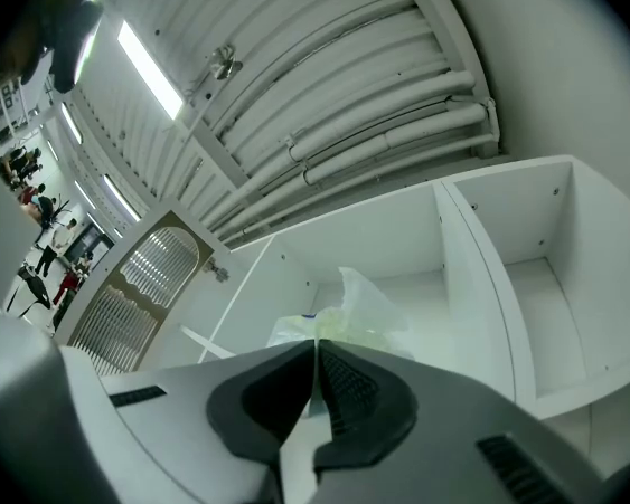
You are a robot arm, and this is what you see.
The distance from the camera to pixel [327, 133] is 29.0 inches.
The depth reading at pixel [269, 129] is 45.0 inches.
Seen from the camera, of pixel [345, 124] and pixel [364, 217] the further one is pixel [345, 124].
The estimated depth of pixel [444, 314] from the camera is 11.6 inches.
